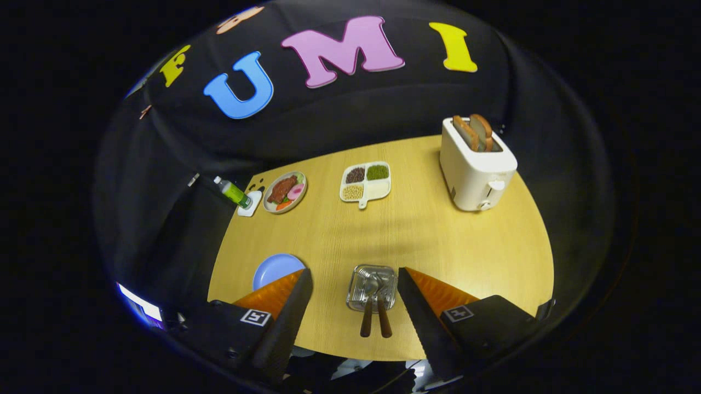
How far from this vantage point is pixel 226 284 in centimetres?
49.6

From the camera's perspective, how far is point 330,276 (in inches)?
15.96

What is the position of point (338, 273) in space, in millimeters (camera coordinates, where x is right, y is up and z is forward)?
(-38, -193, 403)

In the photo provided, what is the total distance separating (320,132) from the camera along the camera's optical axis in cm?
70.0

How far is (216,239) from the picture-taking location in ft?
3.013

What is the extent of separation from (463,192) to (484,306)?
1.086 feet

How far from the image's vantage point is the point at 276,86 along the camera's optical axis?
48.8 cm

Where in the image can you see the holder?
(372, 287)

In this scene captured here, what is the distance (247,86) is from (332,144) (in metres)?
0.502

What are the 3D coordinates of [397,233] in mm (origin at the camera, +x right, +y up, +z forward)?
(104, -81, 419)

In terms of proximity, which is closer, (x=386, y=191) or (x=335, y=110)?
(x=386, y=191)

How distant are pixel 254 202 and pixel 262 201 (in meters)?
0.038

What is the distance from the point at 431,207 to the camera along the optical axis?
0.430 m

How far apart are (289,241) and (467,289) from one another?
0.510m

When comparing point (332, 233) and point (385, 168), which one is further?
point (385, 168)

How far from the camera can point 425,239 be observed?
382mm

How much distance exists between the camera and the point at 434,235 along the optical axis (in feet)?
1.249

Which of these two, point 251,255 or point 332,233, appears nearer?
point 332,233
